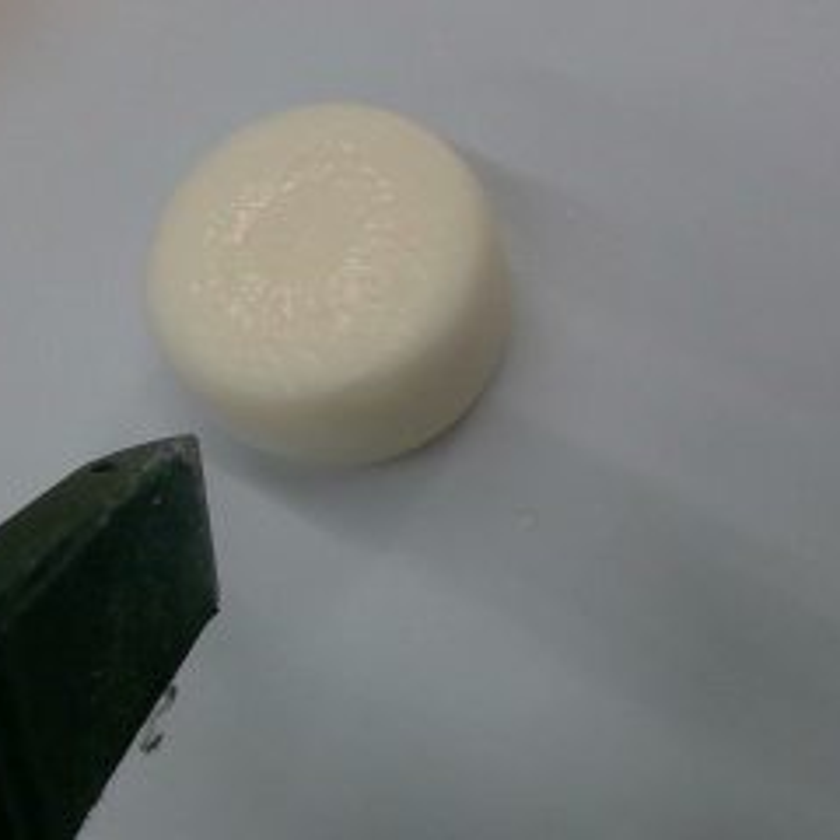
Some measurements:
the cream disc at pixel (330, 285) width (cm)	7
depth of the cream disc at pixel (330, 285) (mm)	128
